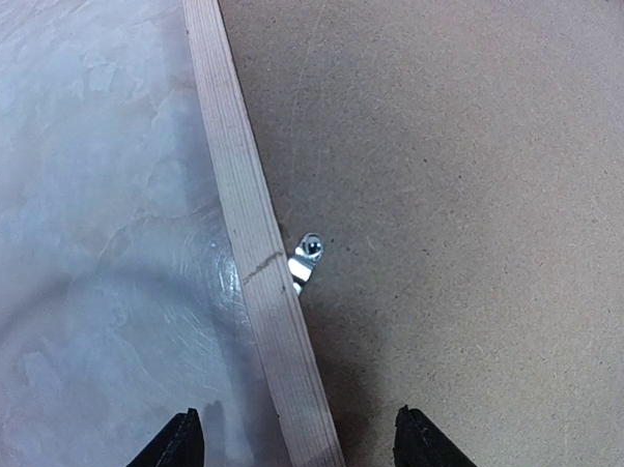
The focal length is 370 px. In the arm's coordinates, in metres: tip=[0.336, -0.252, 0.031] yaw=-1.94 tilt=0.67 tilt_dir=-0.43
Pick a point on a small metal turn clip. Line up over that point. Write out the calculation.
Small metal turn clip: at (308, 256)
Going straight down, the gripper lands at: (297, 429)
Offset right in the image ~ 0.004 m
Offset up in the image ~ 0.052 m
Image right, in the arm's axes = (cos(yaw), sin(yaw)) = (cos(-1.94), sin(-1.94)) = (-0.361, -0.933)
Image up, in the arm's axes = (-sin(yaw), cos(yaw)) = (0.933, -0.361)
Move = offset right * image right + offset up * image up = 0.004 * (-0.361, -0.933) + 0.052 * (0.933, -0.361) = (0.047, -0.023) m
New position = tip + move = (0.336, -0.252) + (0.047, -0.023) = (0.383, -0.275) m
Length of the move = sqrt(0.047**2 + (-0.023)**2) = 0.052 m
Lined up to begin with (within 0.02 m)? 0.052 >= 0.02, so no
